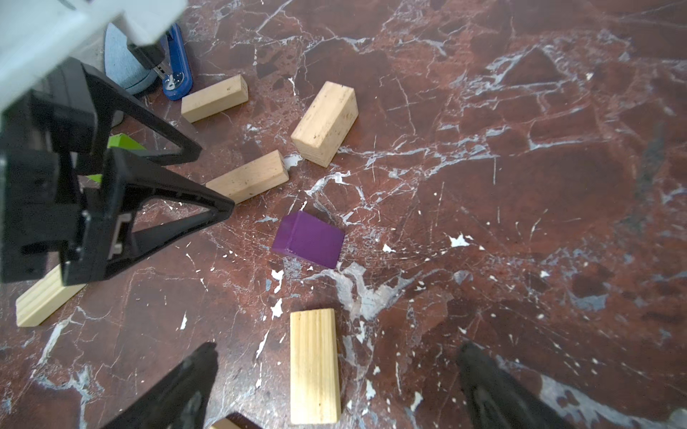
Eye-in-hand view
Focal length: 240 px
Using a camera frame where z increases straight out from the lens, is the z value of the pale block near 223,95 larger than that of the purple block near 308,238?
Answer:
yes
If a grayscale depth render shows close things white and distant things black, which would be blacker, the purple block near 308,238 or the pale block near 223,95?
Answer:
the pale block
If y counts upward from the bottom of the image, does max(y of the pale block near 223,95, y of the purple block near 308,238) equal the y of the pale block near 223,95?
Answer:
yes
